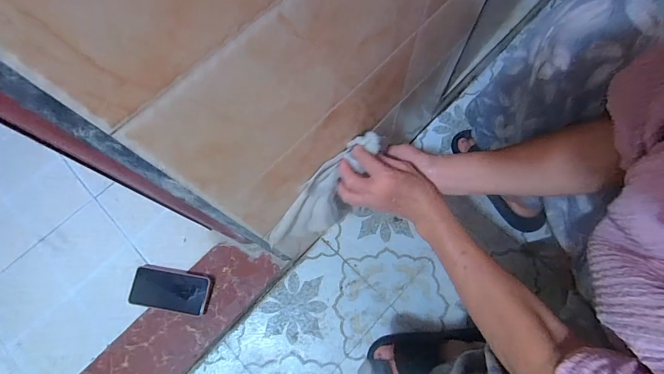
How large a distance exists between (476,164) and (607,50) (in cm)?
17.8

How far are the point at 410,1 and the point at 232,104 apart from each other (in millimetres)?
214

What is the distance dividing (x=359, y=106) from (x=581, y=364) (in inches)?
12.81

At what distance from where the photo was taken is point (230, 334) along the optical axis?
26.21 inches

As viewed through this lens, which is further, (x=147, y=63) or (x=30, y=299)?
(x=30, y=299)

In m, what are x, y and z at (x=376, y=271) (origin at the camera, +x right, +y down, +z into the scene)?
(0.098, 0.185, 0.698)

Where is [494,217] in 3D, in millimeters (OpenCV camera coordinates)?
(370, 69, 725)

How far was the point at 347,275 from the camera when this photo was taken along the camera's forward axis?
0.697 meters

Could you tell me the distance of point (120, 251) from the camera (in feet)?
2.204

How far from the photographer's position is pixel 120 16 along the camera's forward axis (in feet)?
0.422

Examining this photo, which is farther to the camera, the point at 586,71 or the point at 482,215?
the point at 482,215

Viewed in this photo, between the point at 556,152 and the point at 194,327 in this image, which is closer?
the point at 556,152

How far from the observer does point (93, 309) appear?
2.120ft

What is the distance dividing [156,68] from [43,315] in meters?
0.774

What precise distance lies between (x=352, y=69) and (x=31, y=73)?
0.241 meters

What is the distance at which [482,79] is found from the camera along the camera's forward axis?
0.849 metres

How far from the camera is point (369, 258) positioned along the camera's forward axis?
0.705m

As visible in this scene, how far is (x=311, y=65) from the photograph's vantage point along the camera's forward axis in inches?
9.81

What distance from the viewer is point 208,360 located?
649mm

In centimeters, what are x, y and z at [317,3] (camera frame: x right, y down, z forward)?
(-1.0, -12.2, 21.1)

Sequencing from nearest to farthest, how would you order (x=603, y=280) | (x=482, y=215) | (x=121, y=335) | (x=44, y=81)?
(x=44, y=81) < (x=603, y=280) < (x=121, y=335) < (x=482, y=215)

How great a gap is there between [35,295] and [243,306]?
43.8 centimetres

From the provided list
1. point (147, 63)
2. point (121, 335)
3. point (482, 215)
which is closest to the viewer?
point (147, 63)
